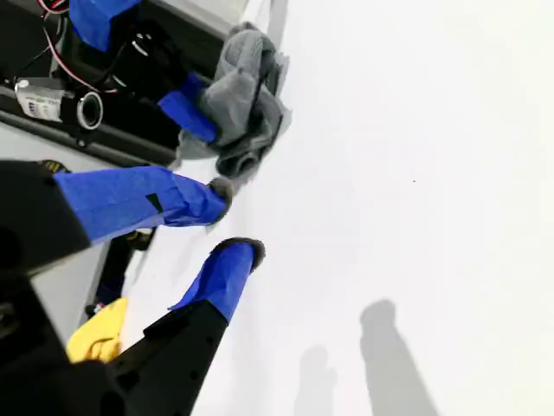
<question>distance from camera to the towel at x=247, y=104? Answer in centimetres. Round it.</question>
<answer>38</answer>
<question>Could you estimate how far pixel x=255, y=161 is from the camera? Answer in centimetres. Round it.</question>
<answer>40</answer>
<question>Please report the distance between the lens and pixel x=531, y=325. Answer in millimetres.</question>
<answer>116</answer>
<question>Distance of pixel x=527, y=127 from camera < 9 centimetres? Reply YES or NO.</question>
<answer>NO.</answer>
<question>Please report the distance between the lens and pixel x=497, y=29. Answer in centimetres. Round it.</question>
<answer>16</answer>
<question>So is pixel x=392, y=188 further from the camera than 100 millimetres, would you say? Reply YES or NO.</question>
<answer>YES.</answer>
